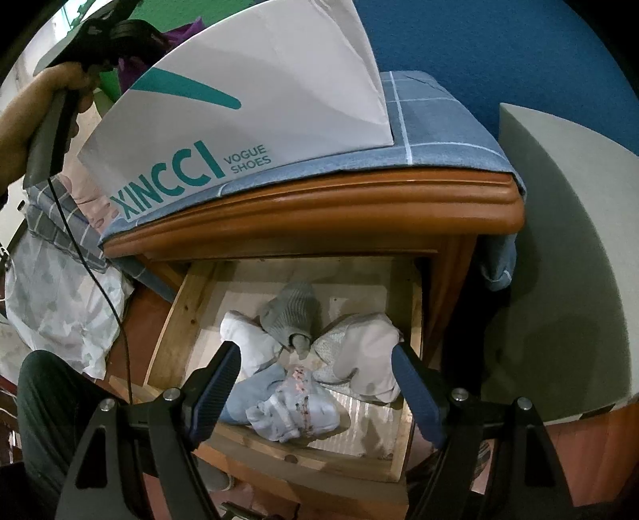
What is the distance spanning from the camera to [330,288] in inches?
14.21

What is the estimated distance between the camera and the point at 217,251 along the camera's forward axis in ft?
0.762

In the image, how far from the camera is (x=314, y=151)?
0.146 meters

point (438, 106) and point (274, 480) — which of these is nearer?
point (274, 480)

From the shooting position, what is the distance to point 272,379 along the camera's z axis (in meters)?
0.270

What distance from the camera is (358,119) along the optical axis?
0.403 ft

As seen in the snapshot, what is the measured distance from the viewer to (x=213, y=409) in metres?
0.077

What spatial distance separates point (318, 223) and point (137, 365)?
3.371 feet

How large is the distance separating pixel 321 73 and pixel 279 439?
314 millimetres

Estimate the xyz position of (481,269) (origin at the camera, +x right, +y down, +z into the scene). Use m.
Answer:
(0.160, -0.006, 0.197)

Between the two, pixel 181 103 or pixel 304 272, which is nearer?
pixel 181 103

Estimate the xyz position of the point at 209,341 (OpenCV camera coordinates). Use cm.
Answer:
(-17.7, 10.9, 37.6)

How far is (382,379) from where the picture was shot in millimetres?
208

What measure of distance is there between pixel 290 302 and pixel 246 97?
25.2cm

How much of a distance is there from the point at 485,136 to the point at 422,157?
0.227 feet

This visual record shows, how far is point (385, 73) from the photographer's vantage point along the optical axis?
0.300 metres

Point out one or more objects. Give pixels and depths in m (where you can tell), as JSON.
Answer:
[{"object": "blue checked cloth", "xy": [431, 132], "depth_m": 0.134}, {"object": "grey panel", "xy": [559, 260]}, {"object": "white shoe box", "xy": [239, 100], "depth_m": 0.116}, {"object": "wooden cabinet", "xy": [319, 204], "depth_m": 0.135}, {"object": "pulled-out wooden drawer", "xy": [172, 324], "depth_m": 0.344}]

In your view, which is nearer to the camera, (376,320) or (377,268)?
(376,320)
